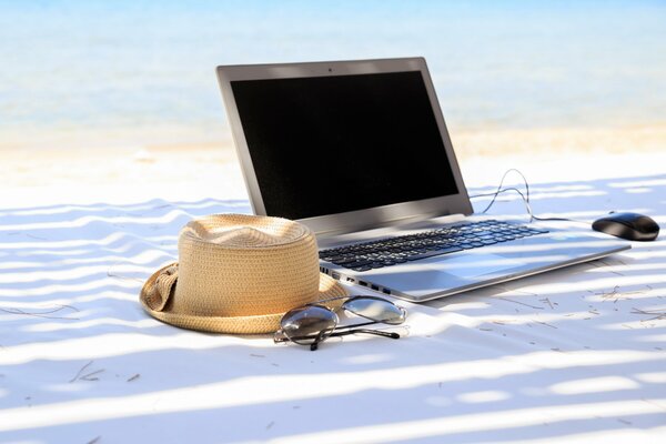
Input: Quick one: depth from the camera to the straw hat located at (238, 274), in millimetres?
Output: Roughly 1279 mm
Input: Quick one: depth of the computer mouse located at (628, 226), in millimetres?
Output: Roughly 1658 mm
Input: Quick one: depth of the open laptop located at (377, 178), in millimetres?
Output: Roughly 1658 mm
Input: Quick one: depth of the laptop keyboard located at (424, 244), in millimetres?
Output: Roughly 1529 mm
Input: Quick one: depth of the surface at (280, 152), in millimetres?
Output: Roughly 1576 mm
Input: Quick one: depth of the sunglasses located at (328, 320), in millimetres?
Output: Roughly 1266 mm
